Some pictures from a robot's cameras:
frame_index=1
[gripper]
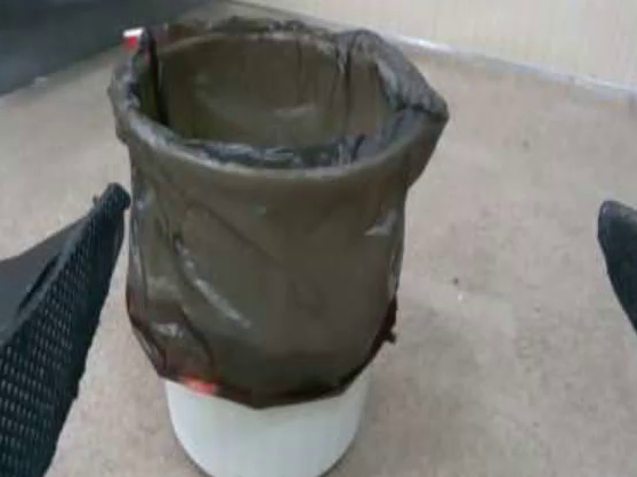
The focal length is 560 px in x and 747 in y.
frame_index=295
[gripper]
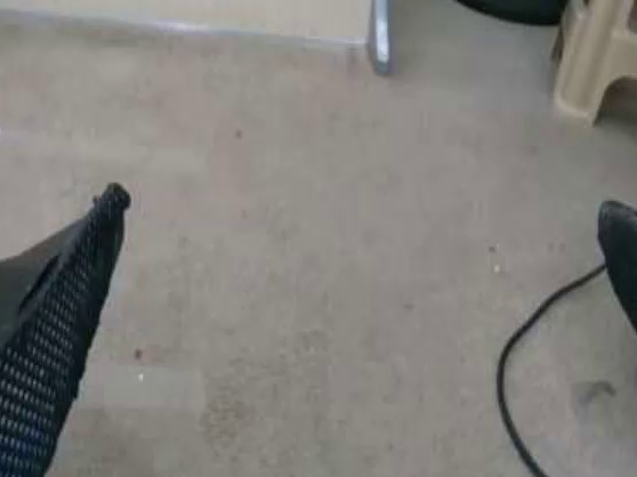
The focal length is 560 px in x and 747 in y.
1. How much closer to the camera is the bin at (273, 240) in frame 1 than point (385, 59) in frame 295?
33.9 inches
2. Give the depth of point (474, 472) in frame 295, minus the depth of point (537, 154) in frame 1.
-19.7 inches
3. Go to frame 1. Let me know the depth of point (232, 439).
17.5 inches
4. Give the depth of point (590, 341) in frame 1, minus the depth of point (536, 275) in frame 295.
-4.6 inches
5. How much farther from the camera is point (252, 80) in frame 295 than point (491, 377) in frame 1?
21.0 inches
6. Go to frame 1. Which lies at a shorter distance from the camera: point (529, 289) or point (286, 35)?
point (286, 35)
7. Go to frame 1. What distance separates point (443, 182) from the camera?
37.2 inches
